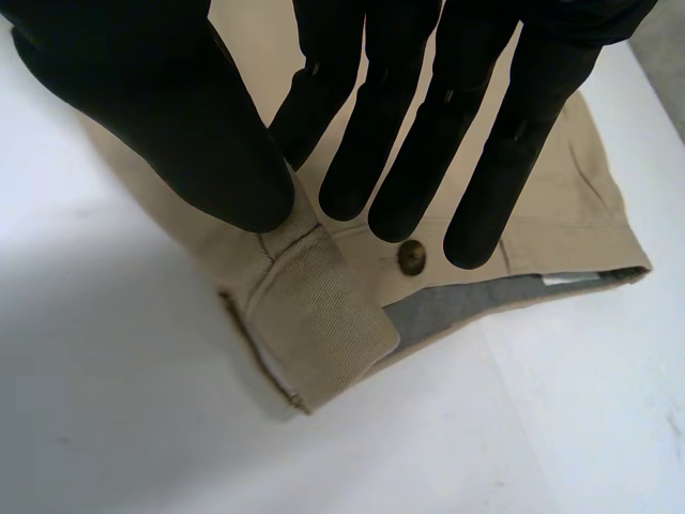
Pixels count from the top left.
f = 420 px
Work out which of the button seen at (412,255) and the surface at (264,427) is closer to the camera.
the surface at (264,427)
